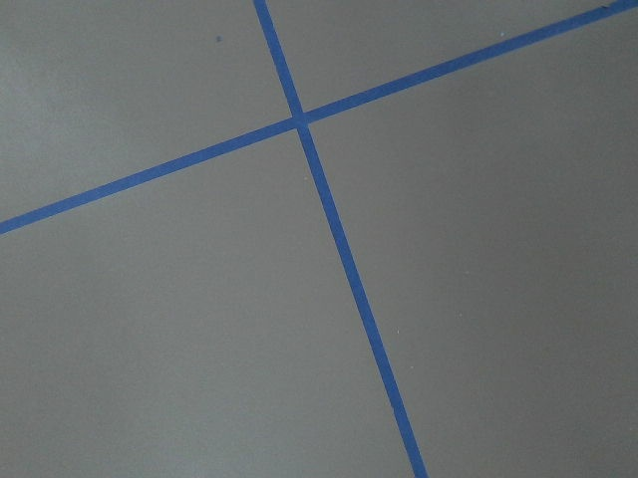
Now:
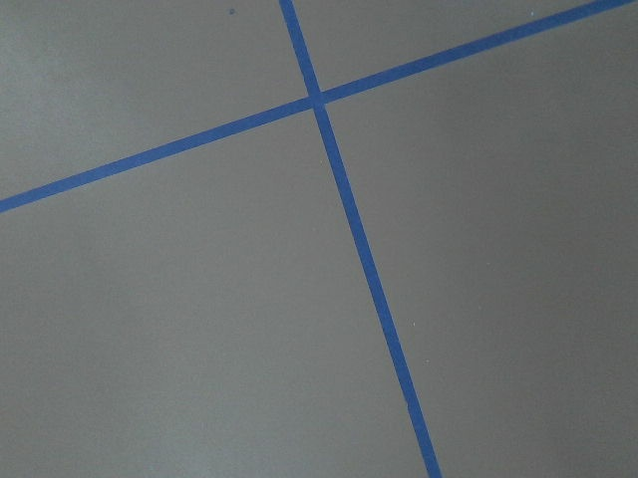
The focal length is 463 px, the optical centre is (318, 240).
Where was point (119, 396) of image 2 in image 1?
[116, 408]
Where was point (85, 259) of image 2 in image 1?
[82, 276]
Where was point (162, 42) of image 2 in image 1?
[153, 69]
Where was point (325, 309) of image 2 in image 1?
[312, 319]
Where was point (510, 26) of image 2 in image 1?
[481, 47]
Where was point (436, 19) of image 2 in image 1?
[410, 42]
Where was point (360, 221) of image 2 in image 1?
[343, 234]
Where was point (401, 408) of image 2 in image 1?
[387, 414]
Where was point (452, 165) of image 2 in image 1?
[429, 179]
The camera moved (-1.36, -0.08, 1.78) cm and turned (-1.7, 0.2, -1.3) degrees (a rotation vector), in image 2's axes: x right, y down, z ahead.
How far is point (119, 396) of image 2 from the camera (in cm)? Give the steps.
In image 1: (116, 408)
Lens distortion: small
Without the rotation = (116, 408) rotated by (1.7, -0.2, 1.3) degrees = (113, 388)
Disparity in y = 388 - 396 = -8 px, too small to triangulate
Estimated depth ≈ 39.1 cm
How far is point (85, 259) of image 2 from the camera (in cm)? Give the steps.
In image 1: (82, 276)
Lens distortion: small
Without the rotation = (82, 276) rotated by (1.7, -0.2, 1.3) degrees = (80, 257)
Disparity in x = 80 - 85 = -5 px, too small to triangulate
Estimated depth ≈ 38.9 cm
